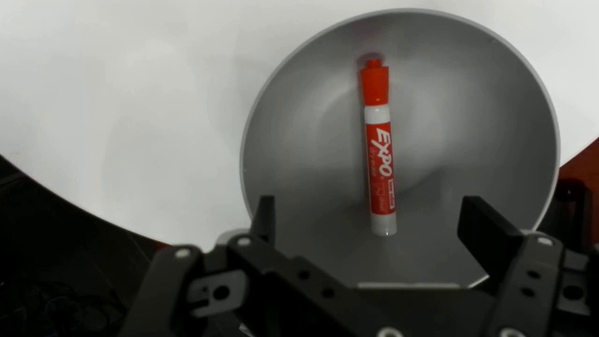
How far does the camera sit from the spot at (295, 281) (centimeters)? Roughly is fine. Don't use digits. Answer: Nine centimetres
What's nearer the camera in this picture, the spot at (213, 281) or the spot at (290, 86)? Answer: The spot at (213, 281)
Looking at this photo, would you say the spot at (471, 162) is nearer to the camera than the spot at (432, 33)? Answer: No
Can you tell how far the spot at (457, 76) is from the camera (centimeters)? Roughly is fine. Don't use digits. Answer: Twenty-two centimetres
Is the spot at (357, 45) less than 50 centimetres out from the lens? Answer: Yes
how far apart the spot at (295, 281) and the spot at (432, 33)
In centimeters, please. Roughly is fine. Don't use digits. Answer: Sixteen centimetres
